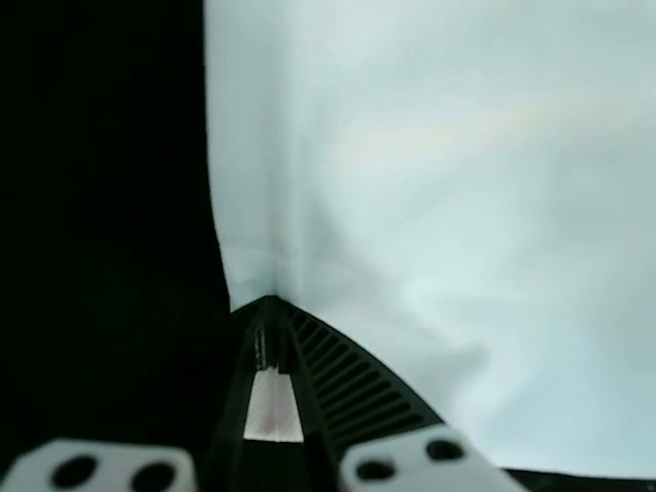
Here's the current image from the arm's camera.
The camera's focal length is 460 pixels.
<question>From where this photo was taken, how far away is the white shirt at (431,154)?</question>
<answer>Roughly 14.9 centimetres.</answer>
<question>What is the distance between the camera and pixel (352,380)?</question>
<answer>Roughly 10.5 centimetres.</answer>
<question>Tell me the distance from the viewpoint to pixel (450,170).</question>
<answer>Roughly 15.1 centimetres.</answer>
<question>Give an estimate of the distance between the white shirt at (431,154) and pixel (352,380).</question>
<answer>Roughly 7.9 centimetres.</answer>
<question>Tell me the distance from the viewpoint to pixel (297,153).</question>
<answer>Roughly 14.2 centimetres.</answer>
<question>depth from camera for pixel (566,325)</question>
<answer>Roughly 16.9 centimetres.</answer>
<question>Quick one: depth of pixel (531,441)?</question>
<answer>Roughly 17.9 centimetres.</answer>
